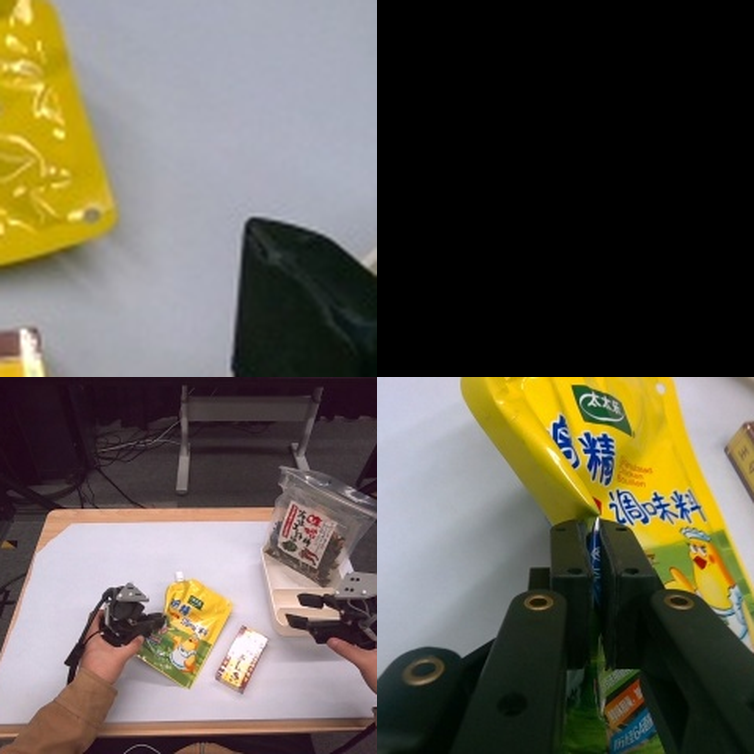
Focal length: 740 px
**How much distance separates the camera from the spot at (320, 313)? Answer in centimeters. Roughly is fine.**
8cm.

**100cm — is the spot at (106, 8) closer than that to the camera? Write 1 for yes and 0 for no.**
1

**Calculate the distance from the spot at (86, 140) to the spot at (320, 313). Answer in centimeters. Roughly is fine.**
23cm.

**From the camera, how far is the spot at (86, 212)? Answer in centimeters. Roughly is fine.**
29cm.

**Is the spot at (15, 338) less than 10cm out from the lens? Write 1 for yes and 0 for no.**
0

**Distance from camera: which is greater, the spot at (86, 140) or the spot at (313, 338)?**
The spot at (86, 140).

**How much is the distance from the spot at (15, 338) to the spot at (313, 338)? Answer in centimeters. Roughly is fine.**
18cm.

